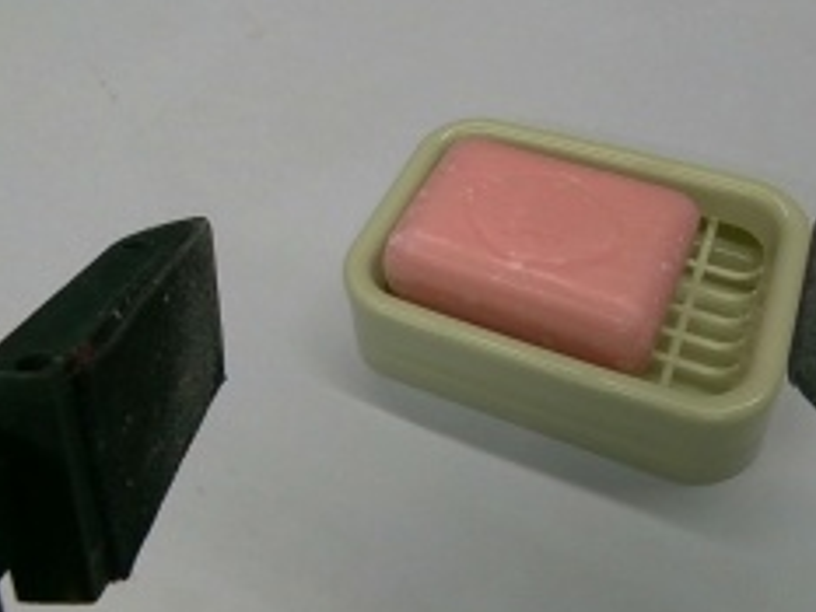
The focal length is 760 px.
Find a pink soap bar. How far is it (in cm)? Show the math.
Location: (541, 243)
Opposite edges: (412, 203), (674, 291)
Size in the image = sqrt((674 - 412)**2 + (291 - 203)**2) = 276 px
Physical size ~ 7.5 cm
Depth = focal length * physical size / size in the image = 760 * 7.5 / 276 = 20.7 cm
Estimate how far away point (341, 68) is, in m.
0.335
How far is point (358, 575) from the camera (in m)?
0.196
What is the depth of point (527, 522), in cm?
20.0
